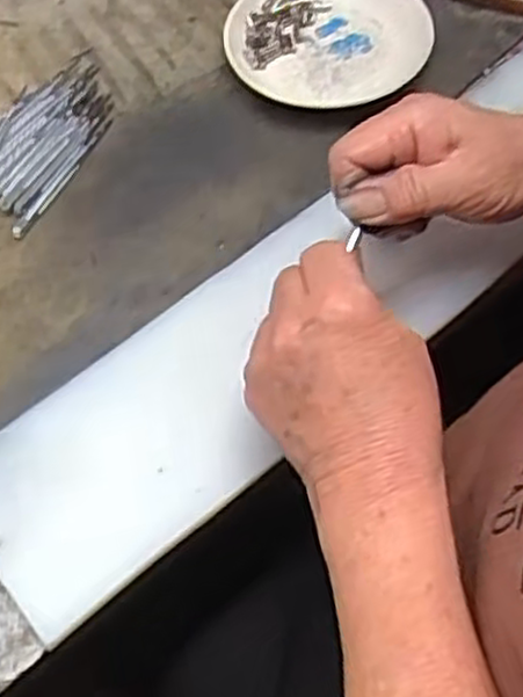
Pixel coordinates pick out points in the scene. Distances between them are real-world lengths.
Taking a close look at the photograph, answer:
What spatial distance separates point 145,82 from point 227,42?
5.5 cm

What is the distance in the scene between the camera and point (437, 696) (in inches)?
11.55

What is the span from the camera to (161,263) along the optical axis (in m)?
0.45

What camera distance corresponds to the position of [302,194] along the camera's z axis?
46.5 centimetres

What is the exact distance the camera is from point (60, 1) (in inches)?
21.28

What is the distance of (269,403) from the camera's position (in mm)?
345

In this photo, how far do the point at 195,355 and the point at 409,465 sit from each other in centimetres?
13.5

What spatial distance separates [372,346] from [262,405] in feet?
0.18

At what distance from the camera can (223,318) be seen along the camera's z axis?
426mm

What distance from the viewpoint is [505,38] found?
0.51 metres

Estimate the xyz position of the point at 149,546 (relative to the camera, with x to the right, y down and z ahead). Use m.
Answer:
(-0.049, 0.086, 0.377)

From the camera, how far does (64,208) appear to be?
0.47 m

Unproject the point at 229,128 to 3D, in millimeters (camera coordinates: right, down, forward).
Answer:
(-19, -125, 489)

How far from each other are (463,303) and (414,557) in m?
0.16

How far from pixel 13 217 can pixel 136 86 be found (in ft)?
0.38

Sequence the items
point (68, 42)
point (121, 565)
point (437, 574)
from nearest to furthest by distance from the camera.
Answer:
point (437, 574) < point (121, 565) < point (68, 42)

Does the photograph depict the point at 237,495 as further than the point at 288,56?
No

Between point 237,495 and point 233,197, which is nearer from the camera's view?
point 237,495

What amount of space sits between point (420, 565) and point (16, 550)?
0.570 ft

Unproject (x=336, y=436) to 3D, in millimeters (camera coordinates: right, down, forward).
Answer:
(27, 32, 324)

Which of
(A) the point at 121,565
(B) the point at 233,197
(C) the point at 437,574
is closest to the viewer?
(C) the point at 437,574

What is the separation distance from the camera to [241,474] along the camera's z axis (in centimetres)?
39.2
